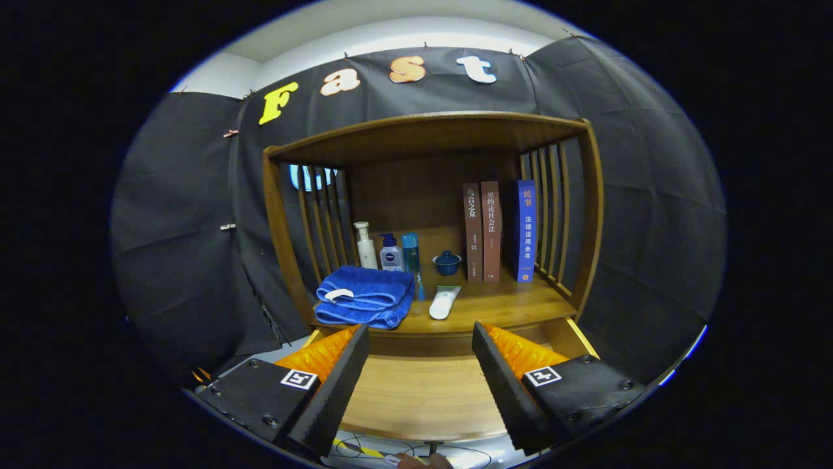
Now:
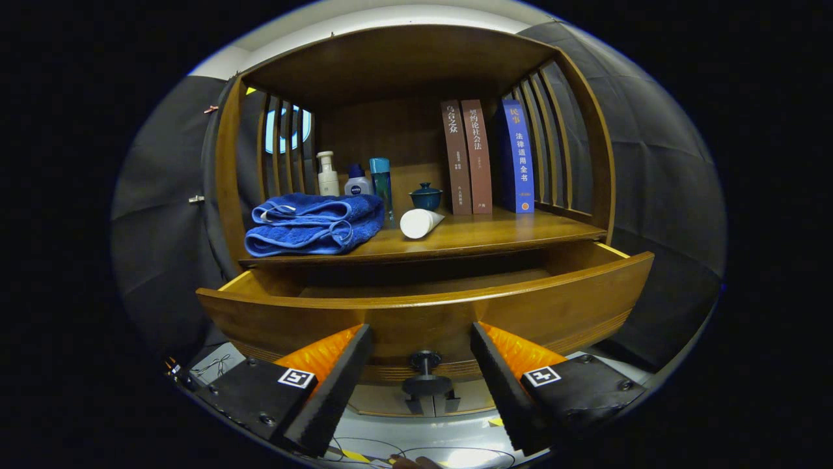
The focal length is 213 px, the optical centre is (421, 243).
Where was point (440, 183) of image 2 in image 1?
[458, 248]
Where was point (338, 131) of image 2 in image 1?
[367, 190]
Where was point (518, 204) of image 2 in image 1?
[519, 276]
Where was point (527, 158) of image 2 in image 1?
[532, 238]
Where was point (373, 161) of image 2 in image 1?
[405, 238]
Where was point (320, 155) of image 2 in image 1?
[358, 226]
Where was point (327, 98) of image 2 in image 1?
[356, 160]
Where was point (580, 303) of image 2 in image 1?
hidden
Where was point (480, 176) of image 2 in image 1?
[491, 253]
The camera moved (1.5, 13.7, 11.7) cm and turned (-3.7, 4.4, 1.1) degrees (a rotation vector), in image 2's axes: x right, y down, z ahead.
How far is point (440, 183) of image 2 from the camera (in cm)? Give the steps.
Same point in image 1: (458, 248)
Lens distortion: too large to triangulate
Depth ≈ 53.6 cm
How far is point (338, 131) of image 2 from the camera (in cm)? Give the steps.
Same point in image 1: (367, 190)
Lens distortion: too large to triangulate
Depth ≈ 48.2 cm
